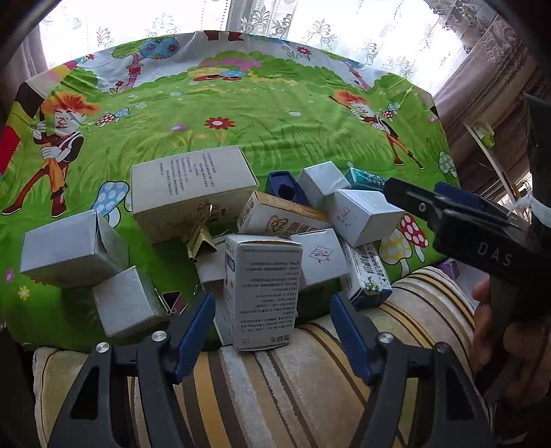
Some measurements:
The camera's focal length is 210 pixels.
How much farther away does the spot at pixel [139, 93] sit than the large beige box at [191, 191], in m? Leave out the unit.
0.120
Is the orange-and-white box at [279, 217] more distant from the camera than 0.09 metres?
Yes
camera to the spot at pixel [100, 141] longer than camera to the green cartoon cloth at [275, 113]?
No
